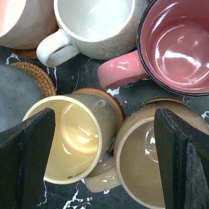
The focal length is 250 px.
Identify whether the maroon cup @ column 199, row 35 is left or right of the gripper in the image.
right
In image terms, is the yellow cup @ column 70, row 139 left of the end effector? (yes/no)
yes
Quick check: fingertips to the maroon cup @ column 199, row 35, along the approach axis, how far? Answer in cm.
about 14.3 centimetres
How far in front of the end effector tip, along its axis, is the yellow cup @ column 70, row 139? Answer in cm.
about 6.6 centimetres
